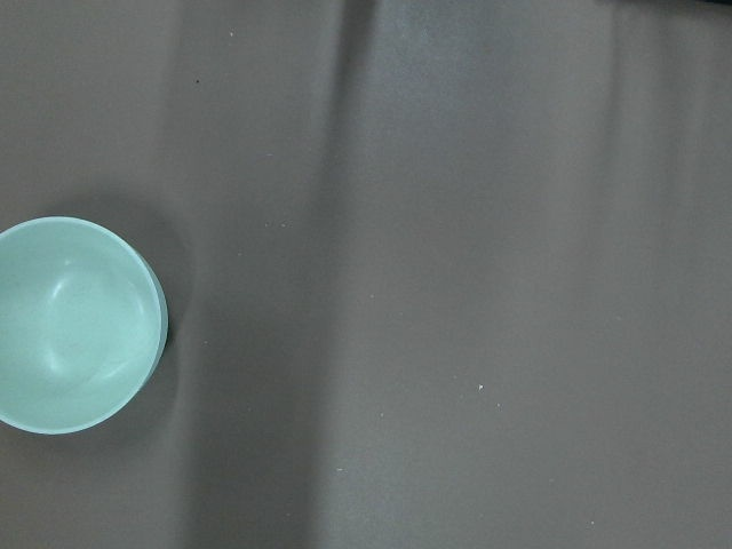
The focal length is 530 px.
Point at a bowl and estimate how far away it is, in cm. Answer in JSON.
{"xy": [82, 300], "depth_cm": 38.2}
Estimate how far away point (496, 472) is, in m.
0.371
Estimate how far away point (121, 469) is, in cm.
37.6
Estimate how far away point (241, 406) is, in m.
0.377
